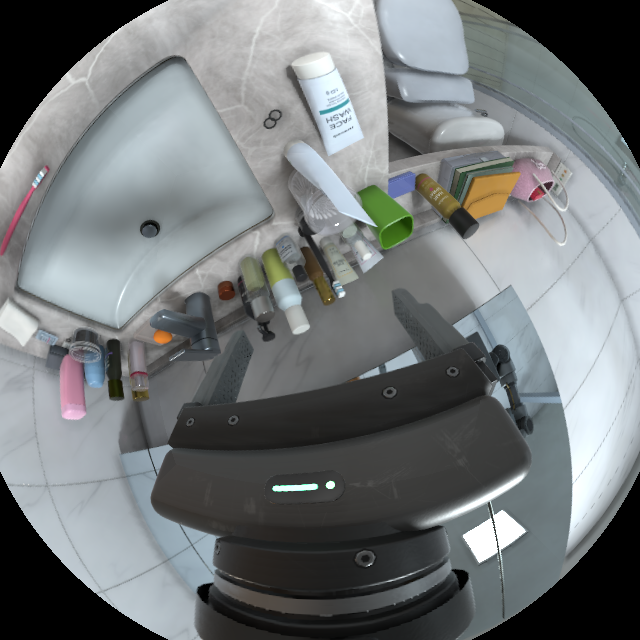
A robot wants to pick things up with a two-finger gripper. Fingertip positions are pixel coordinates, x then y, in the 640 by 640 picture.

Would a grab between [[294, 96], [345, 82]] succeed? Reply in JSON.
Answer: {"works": true}

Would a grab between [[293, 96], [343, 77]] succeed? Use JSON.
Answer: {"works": true}

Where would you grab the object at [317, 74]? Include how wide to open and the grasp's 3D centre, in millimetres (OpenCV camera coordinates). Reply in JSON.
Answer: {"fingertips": [[292, 98], [353, 92]], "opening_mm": 77, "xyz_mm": [5, -256, 144]}

